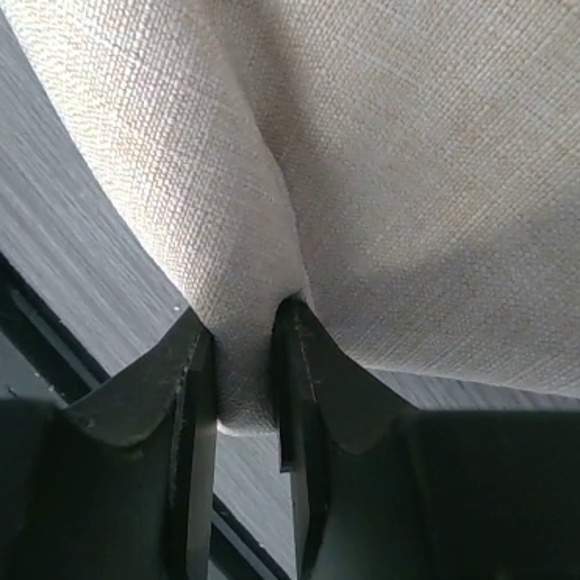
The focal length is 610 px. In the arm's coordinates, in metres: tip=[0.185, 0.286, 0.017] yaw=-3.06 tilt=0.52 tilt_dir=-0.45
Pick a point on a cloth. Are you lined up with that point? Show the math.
Cloth: at (444, 103)
Spot straight below the gripper: (253, 313)
Offset right in the picture ~ 0.036 m
Offset up in the picture ~ 0.062 m
Picture right, in the arm's axes = (cos(yaw), sin(yaw)) = (cos(-3.06), sin(-3.06)) = (-0.997, -0.082)
Picture up, in the arm's axes = (-sin(yaw), cos(yaw)) = (0.082, -0.997)
Move = offset right * picture right + offset up * picture up = 0.036 * (-0.997, -0.082) + 0.062 * (0.082, -0.997) = (-0.031, -0.065) m
New position = tip + move = (0.185, 0.286) + (-0.031, -0.065) = (0.154, 0.221) m
Length of the move = sqrt((-0.031)**2 + (-0.065)**2) = 0.072 m
Lined up (within 0.02 m)? 0.072 >= 0.02, so no
